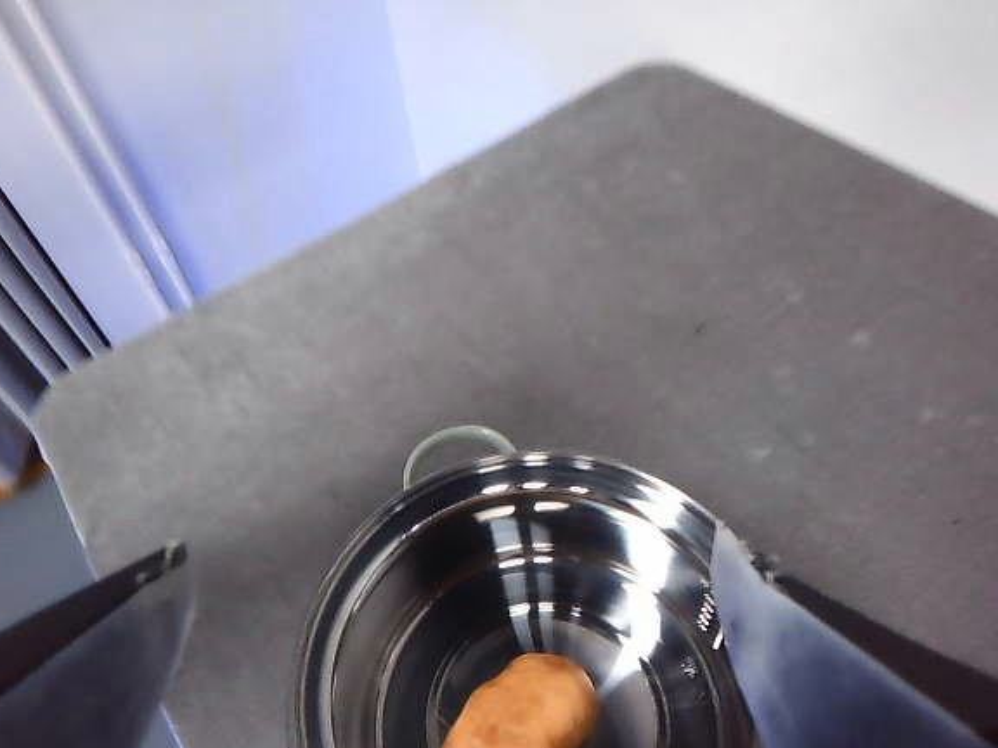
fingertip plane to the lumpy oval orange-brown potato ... 18.3cm
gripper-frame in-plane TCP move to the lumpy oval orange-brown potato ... 3.2cm to the right and 20.6cm down
